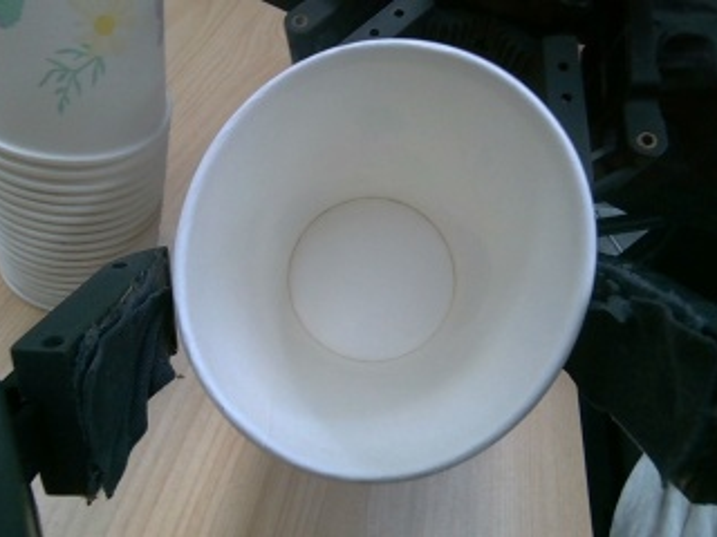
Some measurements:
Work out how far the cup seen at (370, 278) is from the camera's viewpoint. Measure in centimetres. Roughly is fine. approximately 13 centimetres
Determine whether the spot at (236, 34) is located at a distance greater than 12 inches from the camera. yes
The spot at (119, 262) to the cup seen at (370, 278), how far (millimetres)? approximately 63 millimetres
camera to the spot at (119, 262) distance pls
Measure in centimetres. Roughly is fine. approximately 9 centimetres
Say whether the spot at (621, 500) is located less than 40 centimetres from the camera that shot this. yes
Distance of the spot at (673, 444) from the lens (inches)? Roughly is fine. approximately 3 inches
